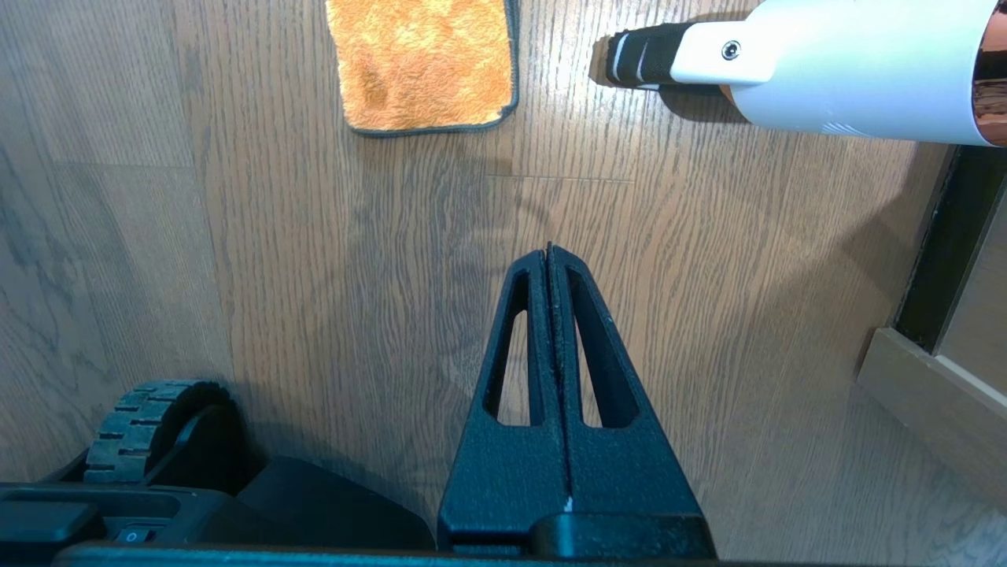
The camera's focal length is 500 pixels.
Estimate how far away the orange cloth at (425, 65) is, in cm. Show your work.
True size ~ 13.8 cm
Edge pixels: (338, 65), (513, 65)
Size in the image = 513 - 338 = 175 px
Distance from the camera = focal length * true size / size in the image = 500 * 13.8 / 175 = 39.4 cm
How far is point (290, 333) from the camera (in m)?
0.49
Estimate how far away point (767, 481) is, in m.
0.55
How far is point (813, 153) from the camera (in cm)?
41.5
